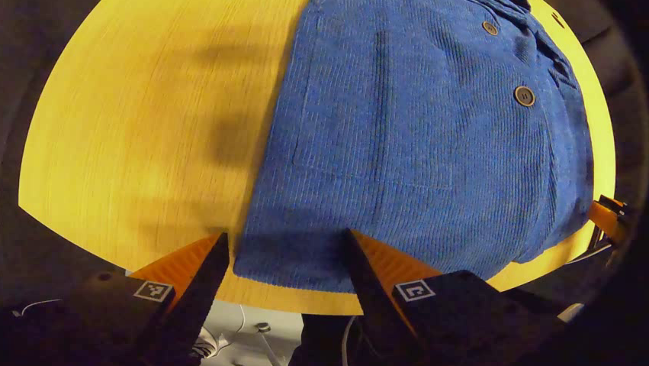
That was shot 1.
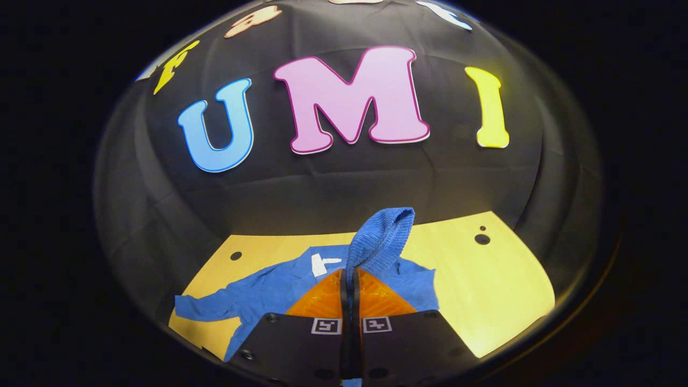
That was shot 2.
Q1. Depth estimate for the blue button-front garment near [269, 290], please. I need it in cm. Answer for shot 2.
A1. It's 37 centimetres away.

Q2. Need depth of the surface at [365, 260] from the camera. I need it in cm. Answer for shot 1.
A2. 12 centimetres from the camera.

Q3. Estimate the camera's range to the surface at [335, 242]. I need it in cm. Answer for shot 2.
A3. Roughly 55 centimetres from the viewpoint.

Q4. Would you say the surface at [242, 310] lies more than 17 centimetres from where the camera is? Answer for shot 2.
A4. Yes

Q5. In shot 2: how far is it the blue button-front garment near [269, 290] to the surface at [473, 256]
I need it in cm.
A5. Close to 57 centimetres.

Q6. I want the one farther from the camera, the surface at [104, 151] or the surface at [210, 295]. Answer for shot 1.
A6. The more distant is the surface at [104, 151].

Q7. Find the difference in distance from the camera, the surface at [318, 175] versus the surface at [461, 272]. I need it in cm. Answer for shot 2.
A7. I'd say 15 centimetres.

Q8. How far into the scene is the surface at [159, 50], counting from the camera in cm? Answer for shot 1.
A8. The surface at [159, 50] sits about 14 centimetres away.

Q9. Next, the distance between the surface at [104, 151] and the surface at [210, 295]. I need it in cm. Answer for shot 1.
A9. Roughly 15 centimetres.

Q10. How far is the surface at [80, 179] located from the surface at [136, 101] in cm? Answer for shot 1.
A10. About 10 centimetres apart.

